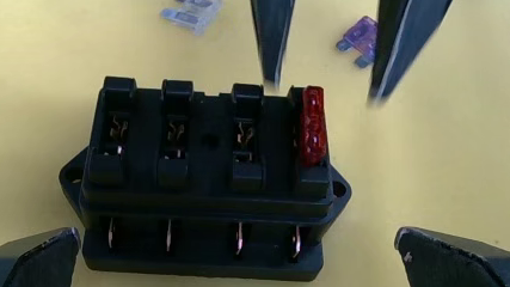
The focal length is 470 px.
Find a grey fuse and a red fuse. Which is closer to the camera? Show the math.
Grey fuse: pixel (189, 12), depth: about 18.3 cm
Red fuse: pixel (312, 127), depth: about 11.9 cm
Comparison: 11.9 < 18.3
Closer: red fuse
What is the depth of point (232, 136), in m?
0.13
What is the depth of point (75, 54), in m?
0.17
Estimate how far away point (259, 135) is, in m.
0.13
